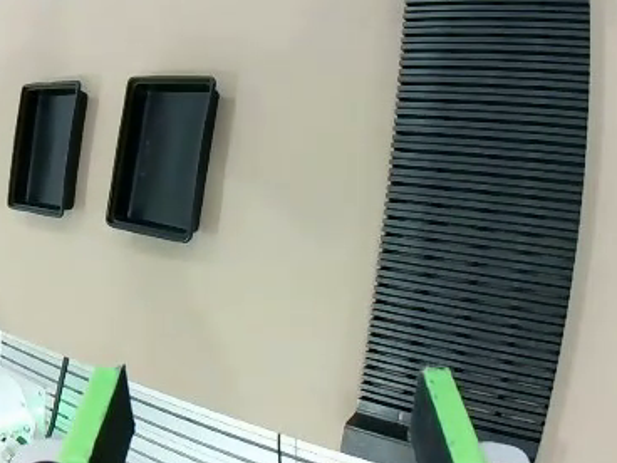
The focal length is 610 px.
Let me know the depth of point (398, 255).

About 54.9 centimetres from the camera.

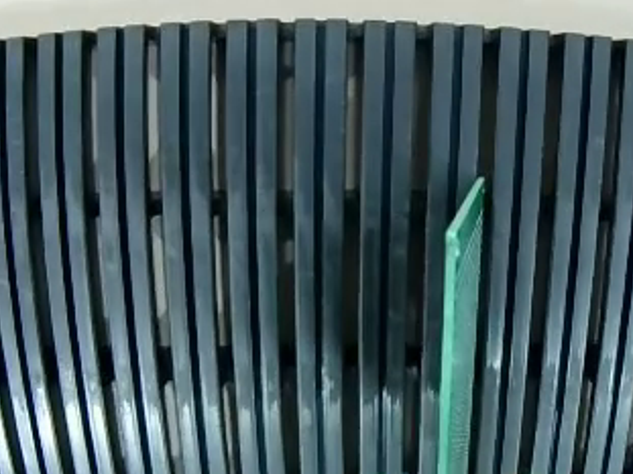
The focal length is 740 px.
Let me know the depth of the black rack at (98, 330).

About 18.5 centimetres from the camera.

